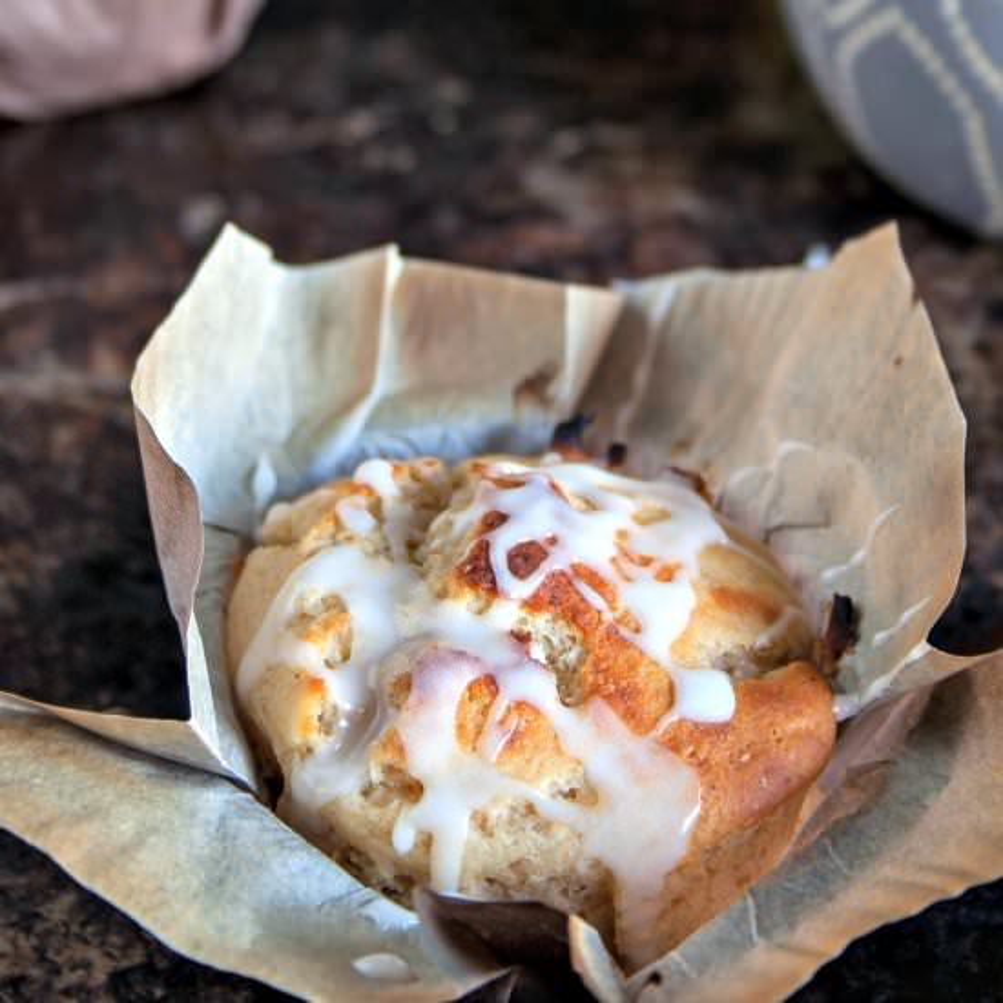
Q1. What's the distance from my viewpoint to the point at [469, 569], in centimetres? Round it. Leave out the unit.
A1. 28

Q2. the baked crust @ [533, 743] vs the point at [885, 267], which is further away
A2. point at [885, 267]

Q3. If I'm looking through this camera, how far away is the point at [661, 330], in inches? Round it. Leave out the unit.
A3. 14

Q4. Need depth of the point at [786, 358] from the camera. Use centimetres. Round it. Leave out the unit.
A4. 33

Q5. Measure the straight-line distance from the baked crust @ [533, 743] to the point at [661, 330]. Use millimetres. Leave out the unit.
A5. 93

